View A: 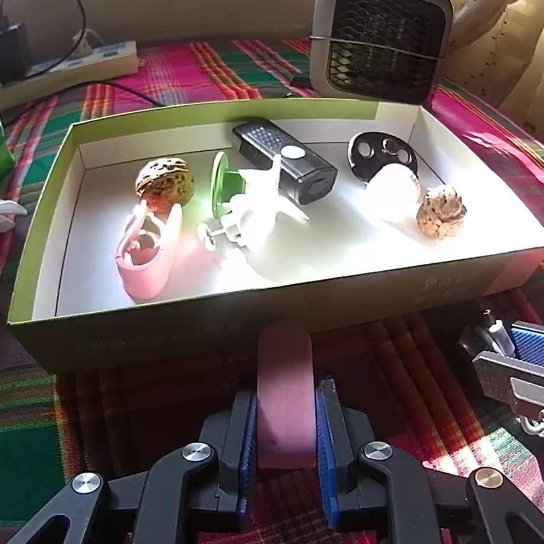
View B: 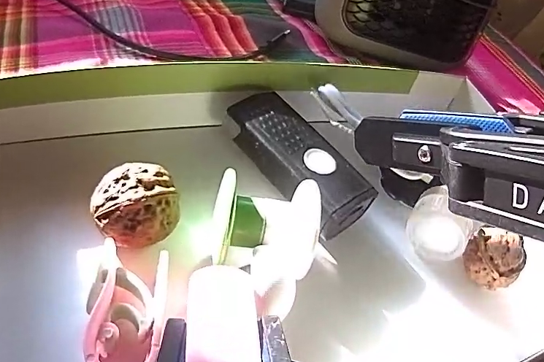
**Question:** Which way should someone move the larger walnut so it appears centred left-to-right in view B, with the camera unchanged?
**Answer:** right

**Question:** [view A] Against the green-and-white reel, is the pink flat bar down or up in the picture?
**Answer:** down

